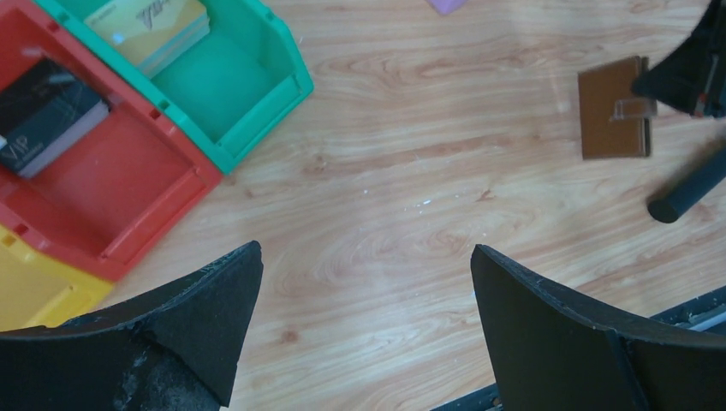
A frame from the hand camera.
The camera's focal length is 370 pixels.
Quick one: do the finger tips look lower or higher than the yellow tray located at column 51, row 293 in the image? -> Higher
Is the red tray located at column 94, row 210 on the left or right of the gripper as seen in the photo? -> Left
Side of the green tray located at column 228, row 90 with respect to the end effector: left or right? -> Left
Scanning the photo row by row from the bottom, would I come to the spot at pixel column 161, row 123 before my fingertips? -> No
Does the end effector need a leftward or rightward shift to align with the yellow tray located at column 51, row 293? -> Left
